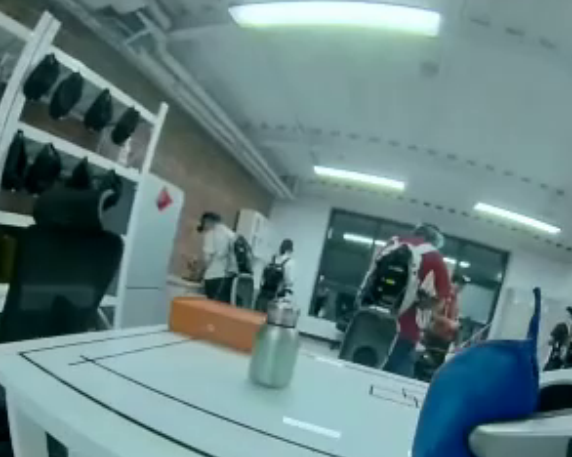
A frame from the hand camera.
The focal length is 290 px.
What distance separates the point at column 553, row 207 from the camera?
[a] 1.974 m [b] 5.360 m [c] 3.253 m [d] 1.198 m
c
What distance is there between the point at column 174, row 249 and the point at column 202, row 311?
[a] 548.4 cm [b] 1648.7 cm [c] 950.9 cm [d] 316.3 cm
d
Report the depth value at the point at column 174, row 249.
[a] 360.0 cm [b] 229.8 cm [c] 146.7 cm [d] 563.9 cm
a
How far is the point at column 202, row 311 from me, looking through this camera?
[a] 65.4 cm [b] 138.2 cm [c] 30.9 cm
a
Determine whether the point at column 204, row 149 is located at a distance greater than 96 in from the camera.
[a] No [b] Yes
b
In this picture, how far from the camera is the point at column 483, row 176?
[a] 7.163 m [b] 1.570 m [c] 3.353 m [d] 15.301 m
c
